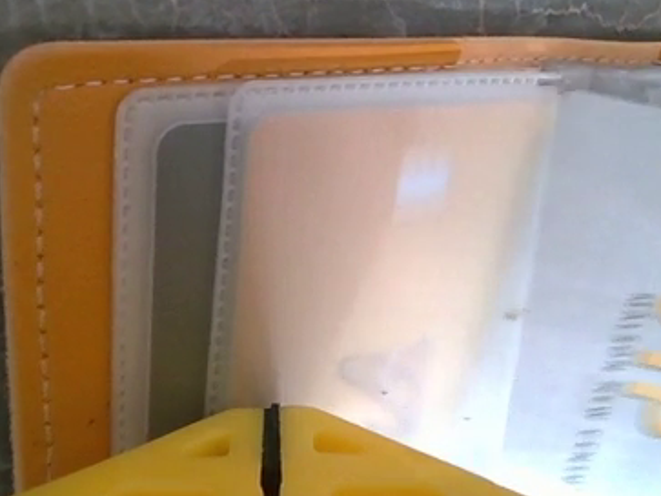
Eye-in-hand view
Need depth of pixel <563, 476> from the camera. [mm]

Approximately 128mm

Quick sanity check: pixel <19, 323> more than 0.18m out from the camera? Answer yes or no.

No

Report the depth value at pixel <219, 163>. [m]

Approximately 0.079m

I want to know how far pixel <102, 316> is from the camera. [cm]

Approximately 7.9cm

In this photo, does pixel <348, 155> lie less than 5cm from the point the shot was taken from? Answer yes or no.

No

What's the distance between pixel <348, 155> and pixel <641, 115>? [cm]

Approximately 4.9cm

